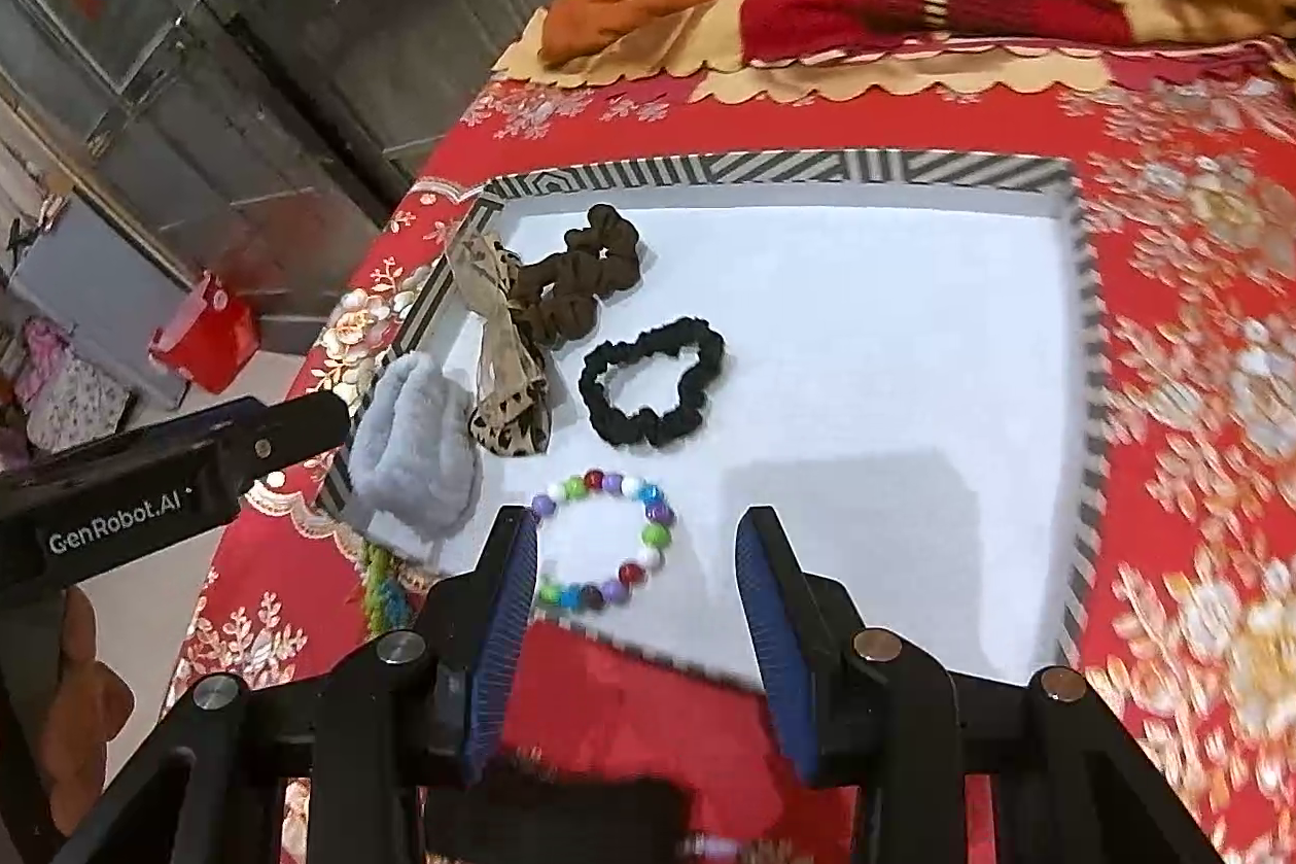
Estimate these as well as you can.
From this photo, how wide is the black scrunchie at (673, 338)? About 6.2 centimeters.
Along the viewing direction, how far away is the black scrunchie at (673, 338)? 28.7 centimeters, roughly.
